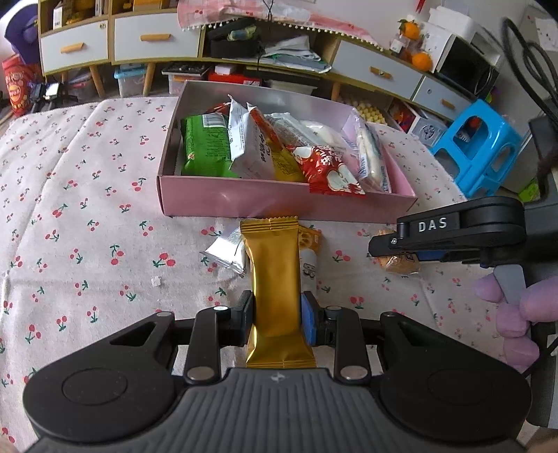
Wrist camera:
Query: Depth to the green packet @ <205, 146>, please.
A. 199 millimeters
B. 333 millimeters
Result: A
Query: I want to know how far the silver packet @ <226, 253> is from the camera.
A. 349 millimeters
B. 54 millimeters
C. 100 millimeters
D. 187 millimeters
Result: D
Query: The pink box @ <279, 206> or the blue stool @ <484, 146>: which one is nearer the camera?
A. the pink box
B. the blue stool
Result: A
Query: In terms of distance to the camera, which is greater: pixel <404, 224> or pixel <214, 302>?
A. pixel <404, 224>
B. pixel <214, 302>
Result: B
Query: Along the optical axis, what's the offset from pixel <482, 259> to pixel <327, 239>?
A. 36 millimeters
B. 65 millimeters
C. 117 millimeters
Result: C
Query: Based on this photo, what's the distance between the green packet @ <205, 146> and the pink box @ <279, 206>?
A. 79 millimeters
B. 40 millimeters
Result: A
